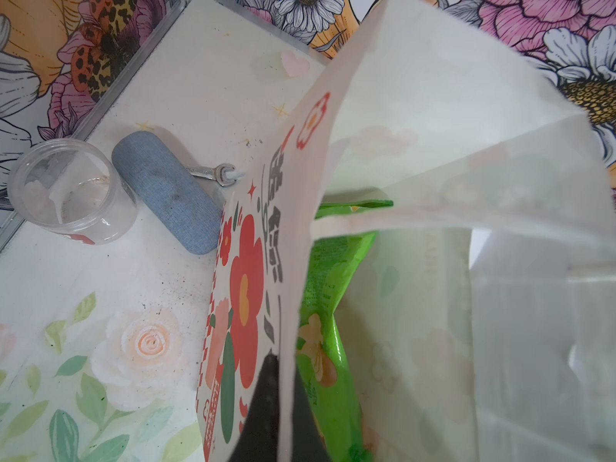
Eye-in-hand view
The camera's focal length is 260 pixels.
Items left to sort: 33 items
**Question:** Tell me how far it is between the point at column 151, row 139 and the blue-grey case at column 167, row 191. No need to be exact. Reply in plain English.
**Answer:** Approximately 6 centimetres.

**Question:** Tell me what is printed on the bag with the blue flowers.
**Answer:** The bag's printed flowers are red, not blue.

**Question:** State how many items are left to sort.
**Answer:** There are 33 items left to sort.

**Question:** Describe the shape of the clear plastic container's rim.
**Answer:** Round

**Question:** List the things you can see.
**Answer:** I can see a clear plastic cup, a blue-grey case, a small wrench, a green packet and a flower-patterned bag on a floral surface.

**Question:** What's the distance between the small wrench at column 217, row 173 and the point at column 105, row 433? No need to be exact. Reply in plain English.
**Answer:** I'd say 29 centimetres.

